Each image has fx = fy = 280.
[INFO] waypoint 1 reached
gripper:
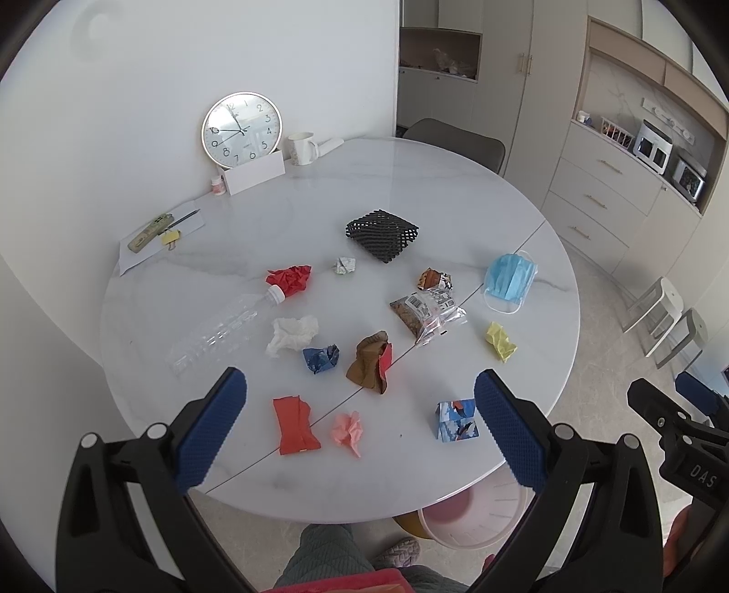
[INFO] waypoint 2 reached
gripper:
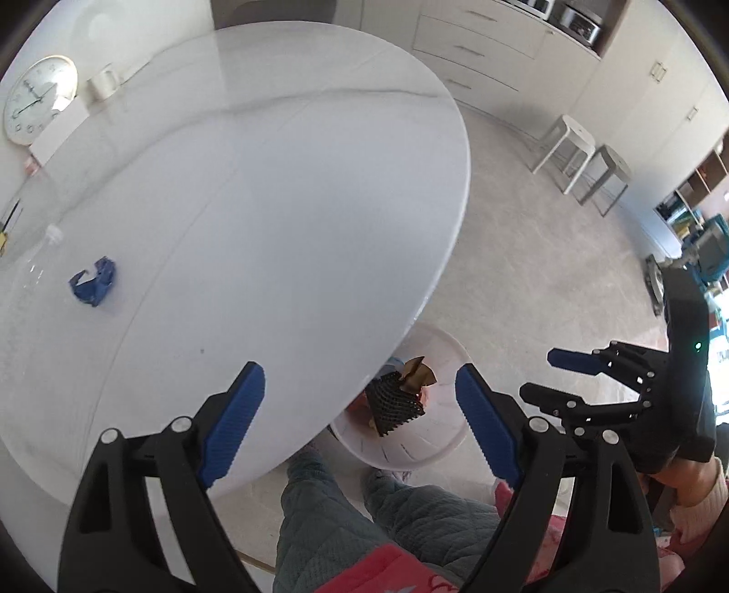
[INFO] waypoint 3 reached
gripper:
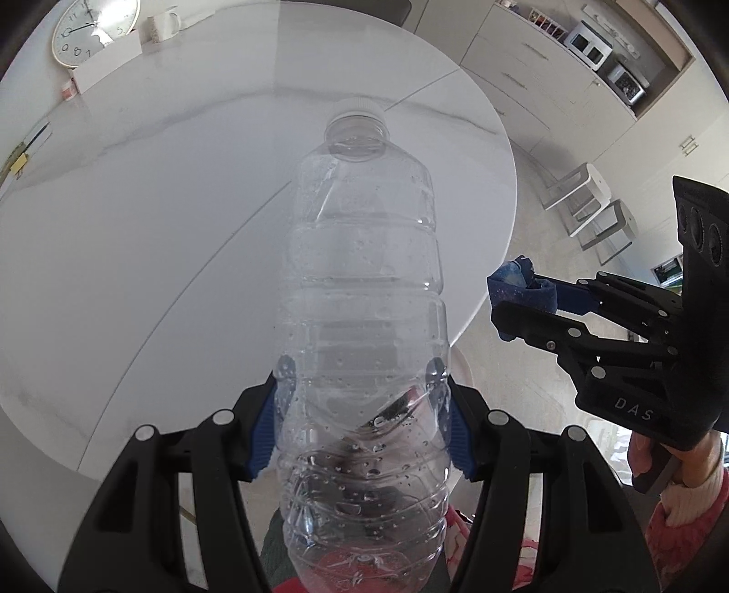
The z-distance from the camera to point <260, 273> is 267 mm.
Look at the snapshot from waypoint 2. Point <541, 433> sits 64 mm from the camera.
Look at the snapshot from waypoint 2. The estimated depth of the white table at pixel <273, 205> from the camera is 253 mm.
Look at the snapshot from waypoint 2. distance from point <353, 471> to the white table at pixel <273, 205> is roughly 865 mm
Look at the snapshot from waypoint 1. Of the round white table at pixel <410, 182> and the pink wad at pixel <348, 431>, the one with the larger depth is the round white table.
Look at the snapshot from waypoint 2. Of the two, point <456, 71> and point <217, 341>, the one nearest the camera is point <217, 341>.
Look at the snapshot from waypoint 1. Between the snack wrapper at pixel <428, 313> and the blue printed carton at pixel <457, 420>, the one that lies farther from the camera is the snack wrapper.
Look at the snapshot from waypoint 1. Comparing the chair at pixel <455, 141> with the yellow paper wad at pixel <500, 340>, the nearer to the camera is the yellow paper wad.
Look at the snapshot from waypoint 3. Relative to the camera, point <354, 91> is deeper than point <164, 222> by 130 mm.
